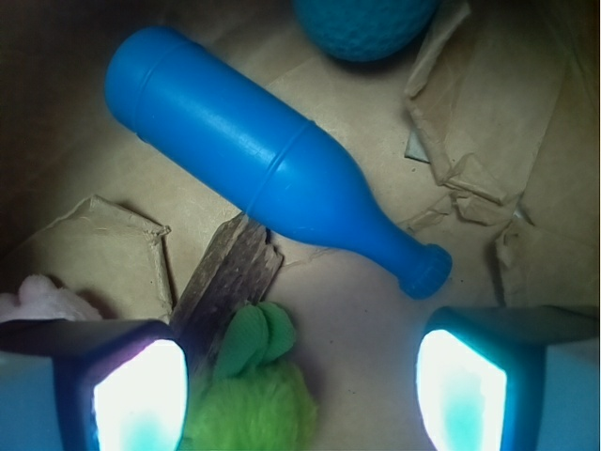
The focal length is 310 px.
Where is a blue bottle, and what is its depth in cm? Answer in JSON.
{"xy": [251, 147], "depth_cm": 8.1}
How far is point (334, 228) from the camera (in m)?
0.08
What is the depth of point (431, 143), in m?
0.09
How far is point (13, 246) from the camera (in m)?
0.13
